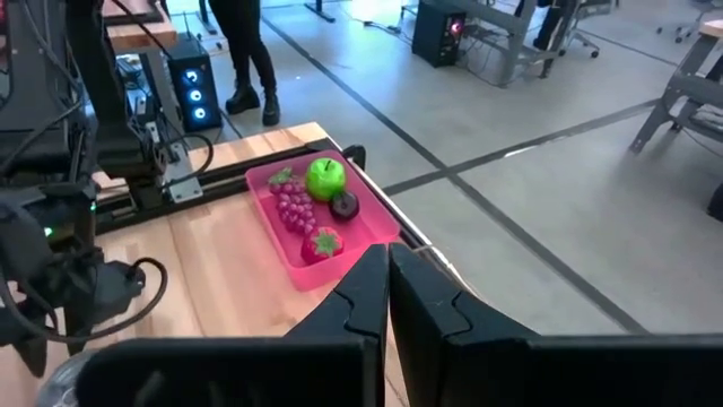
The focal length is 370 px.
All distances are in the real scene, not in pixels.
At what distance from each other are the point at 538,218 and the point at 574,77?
7.386 ft

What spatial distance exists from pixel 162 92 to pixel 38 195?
1.659 m

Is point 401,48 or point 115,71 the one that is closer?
point 115,71

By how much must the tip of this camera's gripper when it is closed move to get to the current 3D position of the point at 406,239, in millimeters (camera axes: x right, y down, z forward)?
(71, 49, 539)

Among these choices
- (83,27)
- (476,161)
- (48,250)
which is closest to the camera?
(48,250)

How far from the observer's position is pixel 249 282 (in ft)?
1.865

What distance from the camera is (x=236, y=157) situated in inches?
31.53

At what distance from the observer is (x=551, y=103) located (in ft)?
10.038

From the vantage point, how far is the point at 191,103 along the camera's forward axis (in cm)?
230.5

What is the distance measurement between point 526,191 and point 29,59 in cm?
222.7

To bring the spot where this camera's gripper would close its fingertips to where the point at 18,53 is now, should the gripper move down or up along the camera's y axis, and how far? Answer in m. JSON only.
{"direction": "up", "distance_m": 0.163}

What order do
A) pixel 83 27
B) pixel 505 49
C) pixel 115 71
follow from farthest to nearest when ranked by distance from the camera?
pixel 505 49 > pixel 115 71 > pixel 83 27

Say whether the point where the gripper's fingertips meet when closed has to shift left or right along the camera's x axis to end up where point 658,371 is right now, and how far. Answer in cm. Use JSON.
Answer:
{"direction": "right", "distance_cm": 1.8}

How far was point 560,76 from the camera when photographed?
11.494ft

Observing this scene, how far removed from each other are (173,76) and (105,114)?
75.32 inches

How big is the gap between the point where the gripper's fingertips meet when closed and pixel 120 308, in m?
0.410

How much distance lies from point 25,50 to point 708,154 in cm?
359.6

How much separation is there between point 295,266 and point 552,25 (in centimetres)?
356.6

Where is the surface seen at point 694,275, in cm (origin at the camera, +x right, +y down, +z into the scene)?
(162.2, 36.3, 176.4)

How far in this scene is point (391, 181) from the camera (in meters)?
2.152

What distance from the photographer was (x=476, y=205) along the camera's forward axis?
204.2 cm

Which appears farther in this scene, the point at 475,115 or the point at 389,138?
the point at 475,115

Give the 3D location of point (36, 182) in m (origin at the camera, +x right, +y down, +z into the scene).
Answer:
(-0.311, -0.017, 0.350)

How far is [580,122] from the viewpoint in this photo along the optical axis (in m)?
2.832

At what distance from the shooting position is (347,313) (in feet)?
0.216

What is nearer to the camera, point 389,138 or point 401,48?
point 389,138

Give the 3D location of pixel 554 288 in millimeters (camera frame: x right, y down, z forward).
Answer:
(878, 398, 1651)
